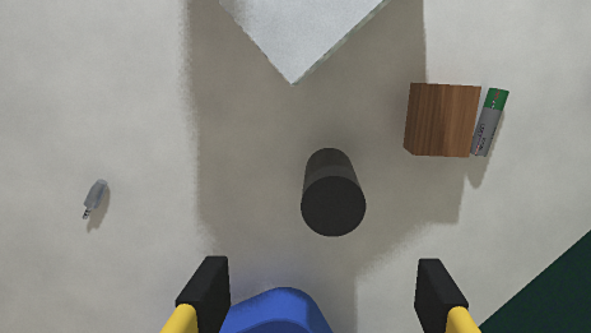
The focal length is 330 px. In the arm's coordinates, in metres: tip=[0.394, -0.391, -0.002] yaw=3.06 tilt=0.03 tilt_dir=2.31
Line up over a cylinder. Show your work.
Cylinder: at (331, 194)
Where the gripper would land: (321, 214)
Error right in the image ≈ 0.005 m
Error up in the image ≈ 0.012 m
Image right, in the arm's axes = (cos(yaw), sin(yaw)) = (cos(3.06), sin(3.06)) = (-0.997, 0.082)
Image up, in the arm's axes = (-sin(yaw), cos(yaw)) = (-0.082, -0.997)
Move = error right × image right + error up × image up = 0.005 × (-0.997, 0.082) + 0.012 × (-0.082, -0.997) = (-0.006, -0.012) m
Goal = tip + move = (0.394, -0.391) + (-0.006, -0.012) = (0.388, -0.403) m
Length of the move = √((-0.006)² + (-0.012)²) = 0.013 m
Lined up before the move (within 0.02 m)? 0.013 < 0.02, so yes
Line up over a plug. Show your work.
Plug: at (94, 197)
Where the gripper would land: (321, 214)
Error right in the image ≈ -0.174 m
Error up in the image ≈ -0.014 m, after correcting for the viewing angle (in raw pixels, the point is above the landing spot)
Image right, in the arm's axes = (cos(yaw), sin(yaw)) = (cos(3.06), sin(3.06)) = (-0.997, 0.082)
Image up, in the arm's axes = (-sin(yaw), cos(yaw)) = (-0.082, -0.997)
Move = error right × image right + error up × image up = -0.174 × (-0.997, 0.082) + (-0.014) × (-0.082, -0.997) = (0.175, 0.000) m
Goal = tip + move = (0.394, -0.391) + (0.175, 0.000) = (0.569, -0.391) m
Length of the move = √(0.175² + 0.000²) = 0.175 m
Lined up before the move (within 0.02 m)? 0.175 ≥ 0.02, so no
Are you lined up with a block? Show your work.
Block: at (441, 119)
Where the gripper would land: (321, 214)
Error right in the image ≈ 0.082 m
Error up in the image ≈ 0.050 m
Image right, in the arm's axes = (cos(yaw), sin(yaw)) = (cos(3.06), sin(3.06)) = (-0.997, 0.082)
Image up, in the arm's axes = (-sin(yaw), cos(yaw)) = (-0.082, -0.997)
Move = error right × image right + error up × image up = 0.082 × (-0.997, 0.082) + 0.050 × (-0.082, -0.997) = (-0.086, -0.043) m
Goal = tip + move = (0.394, -0.391) + (-0.086, -0.043) = (0.308, -0.434) m
Length of the move = √((-0.086)² + (-0.043)²) = 0.096 m
Lined up (within 0.02 m)? 0.096 ≥ 0.02, so no
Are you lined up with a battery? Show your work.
Battery: at (488, 121)
Where the gripper would land: (321, 214)
Error right in the image ≈ 0.124 m
Error up in the image ≈ 0.046 m
Image right, in the arm's axes = (cos(yaw), sin(yaw)) = (cos(3.06), sin(3.06)) = (-0.997, 0.082)
Image up, in the arm's axes = (-sin(yaw), cos(yaw)) = (-0.082, -0.997)
Move = error right × image right + error up × image up = 0.124 × (-0.997, 0.082) + 0.046 × (-0.082, -0.997) = (-0.127, -0.036) m
Goal = tip + move = (0.394, -0.391) + (-0.127, -0.036) = (0.267, -0.427) m
Length of the move = √((-0.127)² + (-0.036)²) = 0.132 m
Lined up (within 0.02 m)? 0.132 ≥ 0.02, so no
